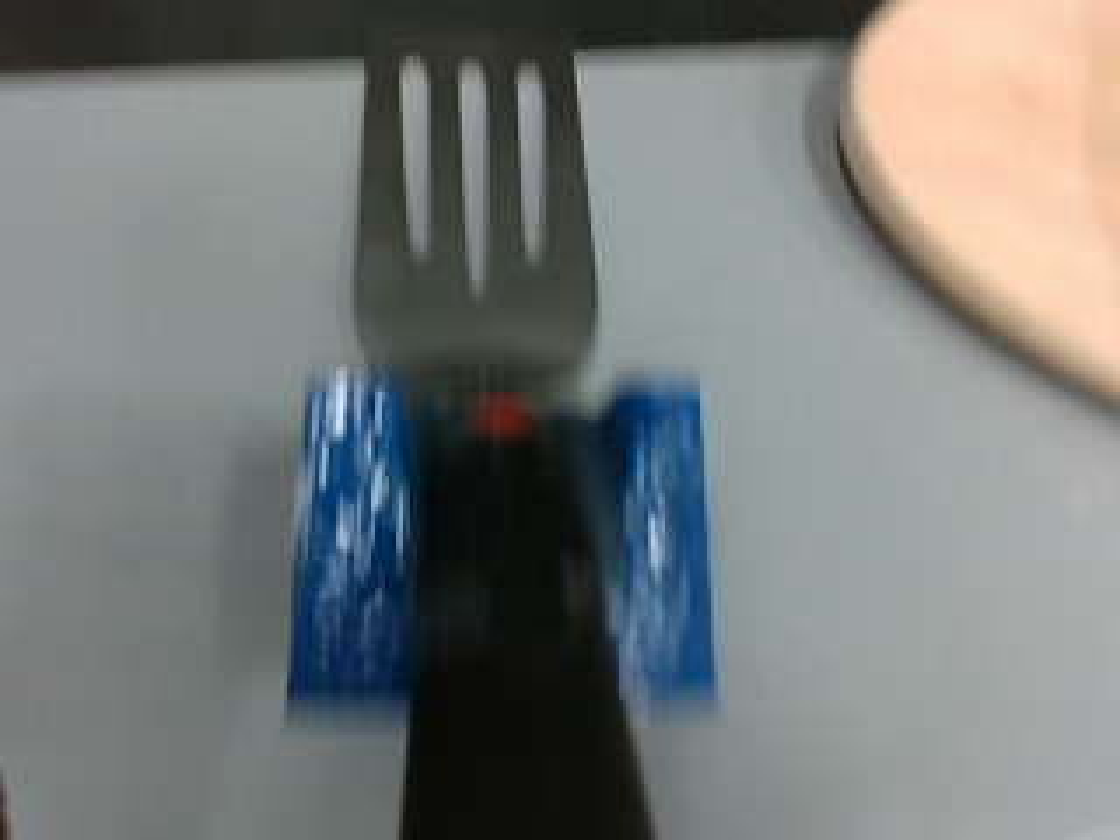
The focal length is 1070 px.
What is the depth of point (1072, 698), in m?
0.172
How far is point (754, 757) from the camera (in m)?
0.162
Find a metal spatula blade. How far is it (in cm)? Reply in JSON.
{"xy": [530, 323], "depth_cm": 19.0}
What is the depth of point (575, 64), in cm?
22.6
